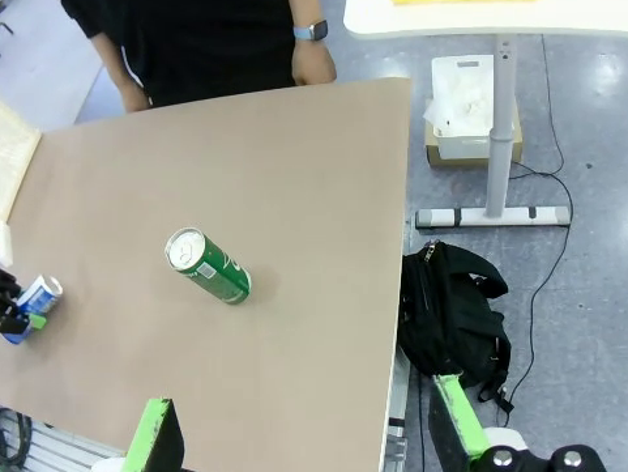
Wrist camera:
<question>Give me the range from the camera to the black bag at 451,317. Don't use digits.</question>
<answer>three feet</answer>
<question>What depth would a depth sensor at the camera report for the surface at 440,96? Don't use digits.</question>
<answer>five feet</answer>
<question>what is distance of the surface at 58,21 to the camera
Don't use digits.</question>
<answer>eleven feet</answer>
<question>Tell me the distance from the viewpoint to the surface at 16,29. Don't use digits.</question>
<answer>twelve feet</answer>
